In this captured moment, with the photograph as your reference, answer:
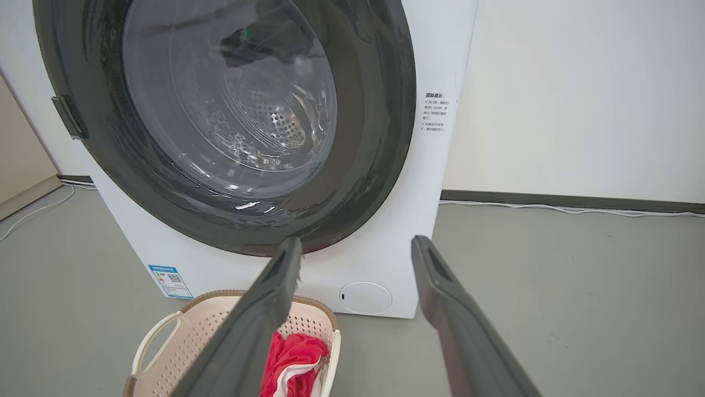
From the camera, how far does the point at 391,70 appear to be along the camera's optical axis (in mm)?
288

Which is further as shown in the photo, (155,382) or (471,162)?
(471,162)

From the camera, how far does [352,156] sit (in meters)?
0.358

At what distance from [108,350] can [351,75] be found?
74.7cm

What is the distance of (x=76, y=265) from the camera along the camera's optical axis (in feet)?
2.461

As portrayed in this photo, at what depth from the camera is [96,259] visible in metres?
0.767

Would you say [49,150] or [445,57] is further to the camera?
[49,150]

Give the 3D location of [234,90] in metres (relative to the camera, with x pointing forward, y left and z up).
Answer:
(0.393, 0.169, 0.159)

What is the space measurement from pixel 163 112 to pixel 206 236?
21.1cm

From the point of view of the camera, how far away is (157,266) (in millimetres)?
583

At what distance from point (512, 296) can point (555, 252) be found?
0.236 metres

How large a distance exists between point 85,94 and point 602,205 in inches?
51.52

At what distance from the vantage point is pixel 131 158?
0.405 meters

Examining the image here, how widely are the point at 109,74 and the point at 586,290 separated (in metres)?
1.035

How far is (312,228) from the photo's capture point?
16.99 inches

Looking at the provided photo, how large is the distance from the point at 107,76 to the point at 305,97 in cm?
26.1

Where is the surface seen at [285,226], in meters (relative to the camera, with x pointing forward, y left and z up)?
(0.440, 0.106, -0.045)

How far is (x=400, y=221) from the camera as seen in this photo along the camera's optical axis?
0.445 metres

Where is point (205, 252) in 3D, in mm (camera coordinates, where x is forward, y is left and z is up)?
(539, 291, -108)

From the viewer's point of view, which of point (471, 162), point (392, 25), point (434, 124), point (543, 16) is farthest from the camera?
point (471, 162)

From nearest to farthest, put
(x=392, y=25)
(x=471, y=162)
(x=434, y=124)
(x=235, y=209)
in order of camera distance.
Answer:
(x=392, y=25) < (x=434, y=124) < (x=235, y=209) < (x=471, y=162)

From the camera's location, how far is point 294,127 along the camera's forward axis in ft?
1.351

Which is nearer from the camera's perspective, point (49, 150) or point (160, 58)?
point (160, 58)
